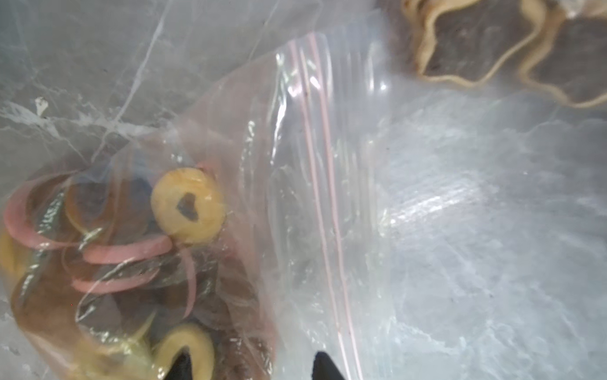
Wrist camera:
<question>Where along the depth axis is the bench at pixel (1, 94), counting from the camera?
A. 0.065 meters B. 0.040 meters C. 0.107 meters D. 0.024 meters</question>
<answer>C</answer>
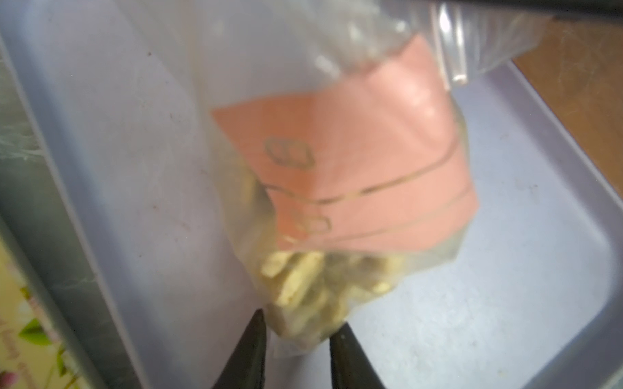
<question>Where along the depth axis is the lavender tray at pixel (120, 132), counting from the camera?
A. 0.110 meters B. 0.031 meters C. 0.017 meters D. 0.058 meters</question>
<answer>A</answer>
